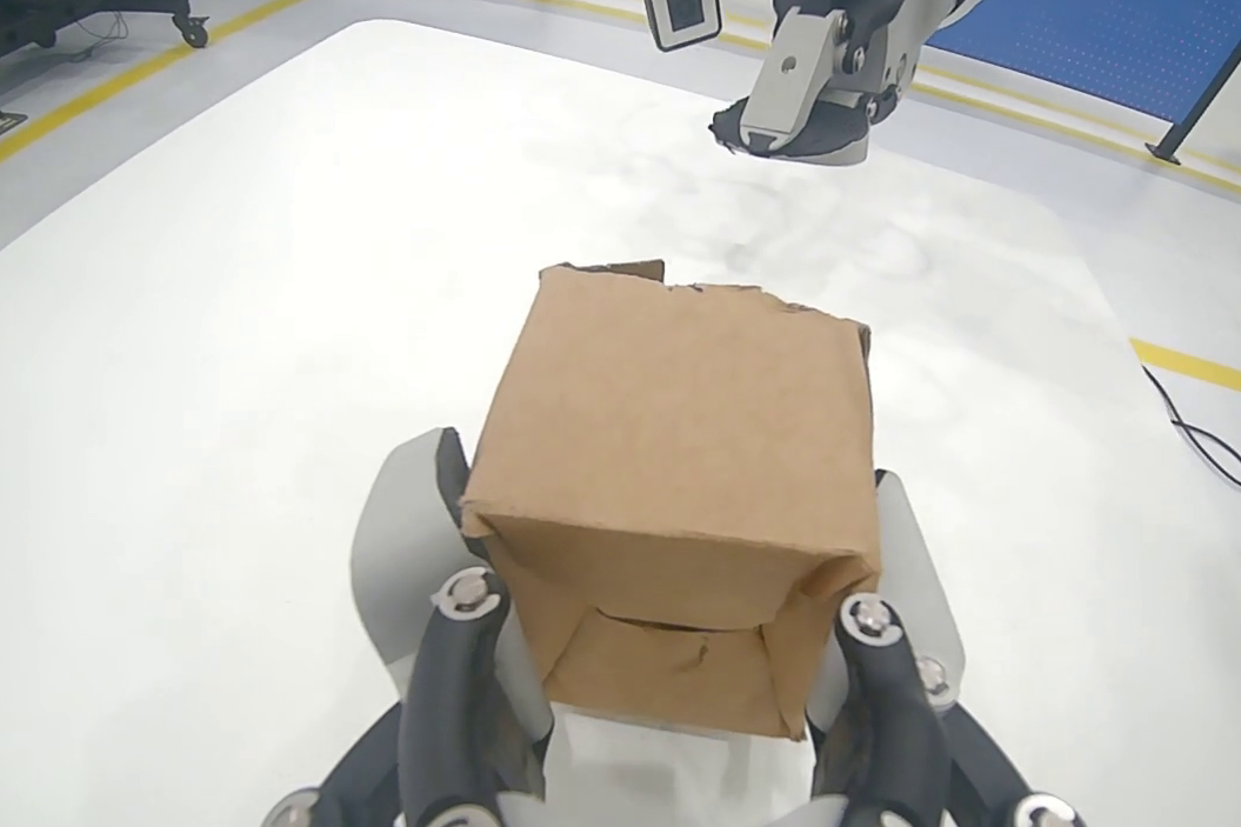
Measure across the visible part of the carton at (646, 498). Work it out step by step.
True size: about 6.7 cm
Opposite edges: (470, 476), (876, 528)
Size in pixels = sqrt((876 - 470)^2 + (528 - 476)^2) = 409 px
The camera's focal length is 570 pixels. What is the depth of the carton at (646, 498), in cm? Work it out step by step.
Distance from the camera = focal length * true size / size in pixels = 570 * 6.7 / 409 = 9.3 cm
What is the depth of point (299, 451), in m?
0.197
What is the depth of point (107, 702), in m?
0.139
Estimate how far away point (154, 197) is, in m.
0.261
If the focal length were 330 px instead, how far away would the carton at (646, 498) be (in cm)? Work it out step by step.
Distance from the camera = focal length * true size / size in pixels = 330 * 6.7 / 409 = 5.4 cm
